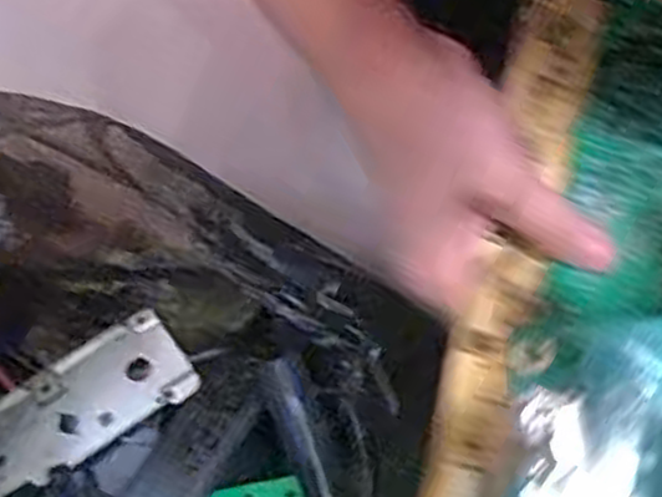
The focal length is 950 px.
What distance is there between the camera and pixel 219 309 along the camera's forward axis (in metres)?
0.477

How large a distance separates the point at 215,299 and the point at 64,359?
0.079 meters

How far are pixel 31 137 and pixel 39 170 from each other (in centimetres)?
1.3

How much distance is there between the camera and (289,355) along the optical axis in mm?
390

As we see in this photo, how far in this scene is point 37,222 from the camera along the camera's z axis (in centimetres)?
38.4

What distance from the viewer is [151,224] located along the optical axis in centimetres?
38.9

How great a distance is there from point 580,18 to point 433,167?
103mm

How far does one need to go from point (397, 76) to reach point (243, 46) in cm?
23.8

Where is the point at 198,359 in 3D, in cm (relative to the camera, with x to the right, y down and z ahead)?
(-6.2, 5.3, 44.7)

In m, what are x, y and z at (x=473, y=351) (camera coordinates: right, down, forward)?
(0.047, 0.034, 0.309)

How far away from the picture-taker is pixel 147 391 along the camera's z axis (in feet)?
1.430

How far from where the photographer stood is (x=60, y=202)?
0.387 metres

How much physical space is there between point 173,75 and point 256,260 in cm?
17.2

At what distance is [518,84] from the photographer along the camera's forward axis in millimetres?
354

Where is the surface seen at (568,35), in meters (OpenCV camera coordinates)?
(0.090, -0.080, 0.364)

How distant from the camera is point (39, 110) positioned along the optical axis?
392 mm

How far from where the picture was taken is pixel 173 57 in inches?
20.83

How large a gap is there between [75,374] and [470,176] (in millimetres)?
224
